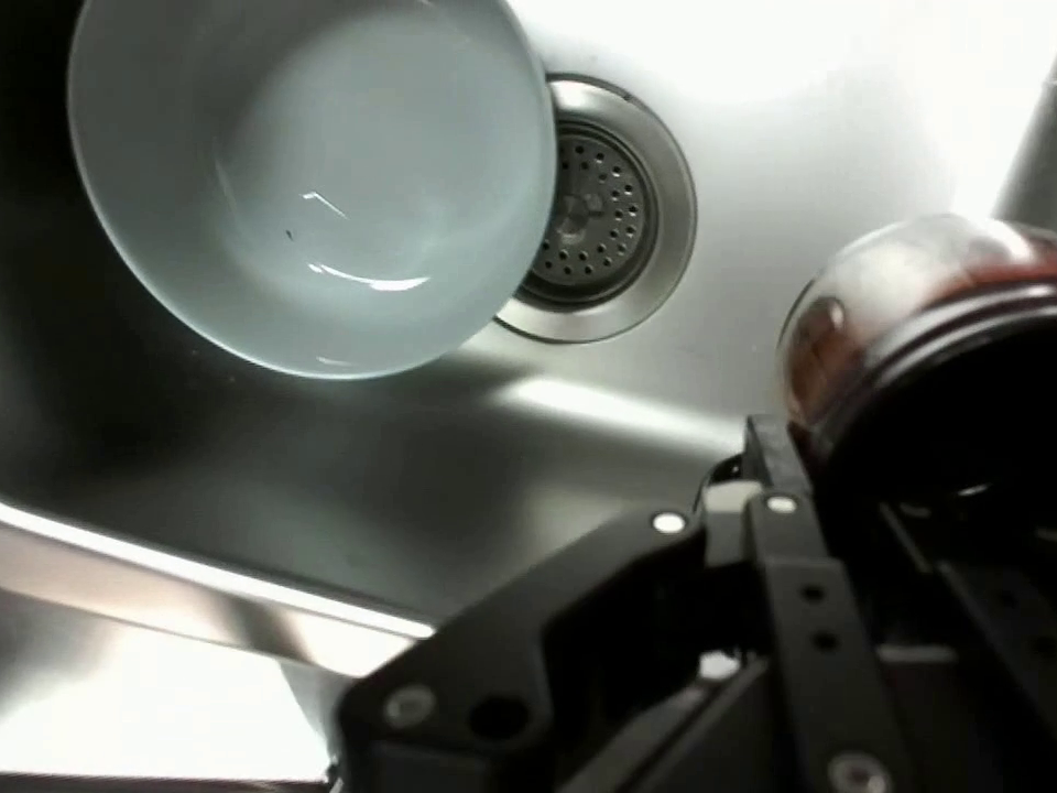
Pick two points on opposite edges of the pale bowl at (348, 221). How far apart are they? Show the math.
True span ≈ 18.1 cm
Edges: (85, 189), (554, 189)
Apparent span = 554 − 85 = 469 px
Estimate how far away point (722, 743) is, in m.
0.083
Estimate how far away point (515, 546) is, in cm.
32.3
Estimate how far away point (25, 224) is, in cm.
30.8
